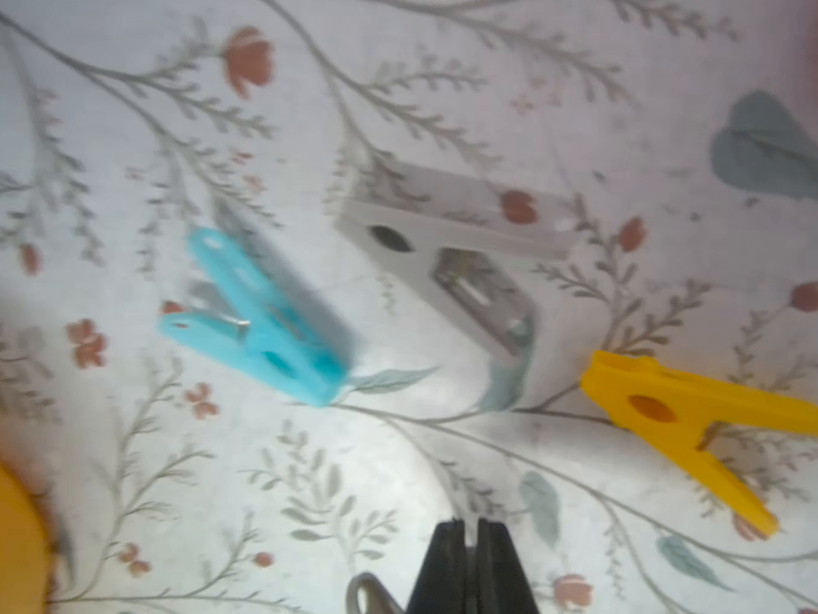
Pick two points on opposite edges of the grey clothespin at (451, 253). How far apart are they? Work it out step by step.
Actual size ≈ 3.1 cm
Edges: (419, 295), (498, 196)
Size in pixels = √((498 − 419)² + (295 − 196)²) = 127 px
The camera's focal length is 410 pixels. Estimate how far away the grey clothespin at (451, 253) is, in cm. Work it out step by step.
Distance from the camera = focal length × actual size ÷ size in pixels = 410 × 3.1 ÷ 127 = 10.0 cm
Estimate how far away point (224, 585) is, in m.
0.148
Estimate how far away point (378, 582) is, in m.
0.132
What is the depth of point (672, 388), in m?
0.092
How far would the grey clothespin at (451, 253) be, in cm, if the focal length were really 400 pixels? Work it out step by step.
Distance from the camera = focal length × actual size ÷ size in pixels = 400 × 3.1 ÷ 127 = 9.8 cm
